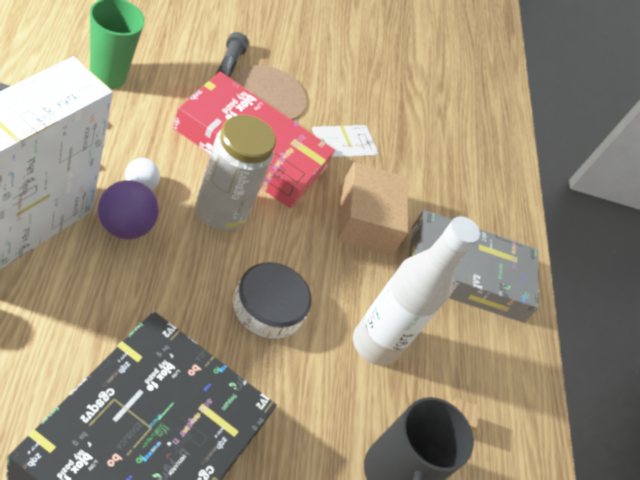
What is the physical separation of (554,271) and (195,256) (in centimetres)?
147.3

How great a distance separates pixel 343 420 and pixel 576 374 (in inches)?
50.78

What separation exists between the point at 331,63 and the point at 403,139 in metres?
0.164

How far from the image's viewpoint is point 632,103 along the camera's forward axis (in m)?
2.788

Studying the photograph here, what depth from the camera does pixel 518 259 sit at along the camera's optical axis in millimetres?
1062

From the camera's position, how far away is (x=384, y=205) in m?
1.021

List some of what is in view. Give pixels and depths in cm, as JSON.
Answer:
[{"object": "coaster", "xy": [274, 89], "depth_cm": 115.0}, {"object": "can", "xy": [272, 300], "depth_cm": 90.9}]

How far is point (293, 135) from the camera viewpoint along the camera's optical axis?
3.475ft

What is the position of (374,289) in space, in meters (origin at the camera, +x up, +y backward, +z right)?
(-0.061, -1.008, 0.067)

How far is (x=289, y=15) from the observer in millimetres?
1262

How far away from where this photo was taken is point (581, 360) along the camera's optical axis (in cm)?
205.3

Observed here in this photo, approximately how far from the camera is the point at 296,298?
920mm

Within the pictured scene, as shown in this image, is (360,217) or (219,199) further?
(360,217)

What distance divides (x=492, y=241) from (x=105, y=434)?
556 millimetres

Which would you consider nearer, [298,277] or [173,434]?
[173,434]

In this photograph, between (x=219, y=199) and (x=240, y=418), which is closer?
(x=240, y=418)

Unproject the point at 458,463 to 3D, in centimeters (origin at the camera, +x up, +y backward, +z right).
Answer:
(-21.9, -80.6, 13.6)

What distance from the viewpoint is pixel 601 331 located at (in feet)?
6.995
